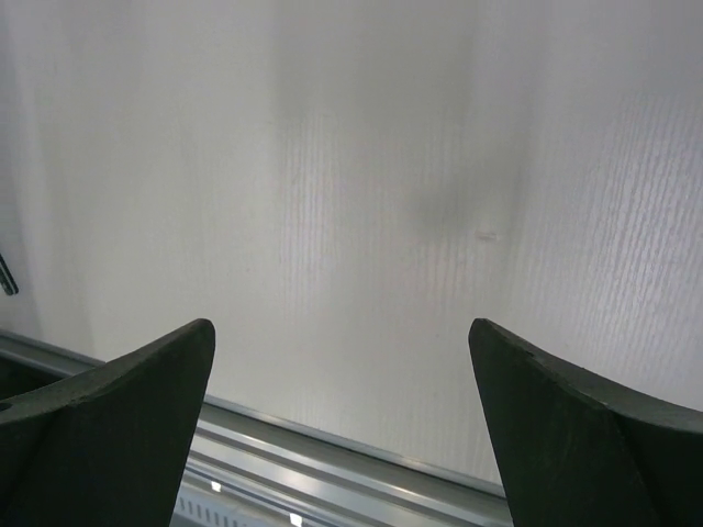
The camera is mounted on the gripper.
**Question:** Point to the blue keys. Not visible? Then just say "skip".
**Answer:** skip

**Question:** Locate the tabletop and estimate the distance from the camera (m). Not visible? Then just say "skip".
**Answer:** (x=363, y=165), 0.275 metres

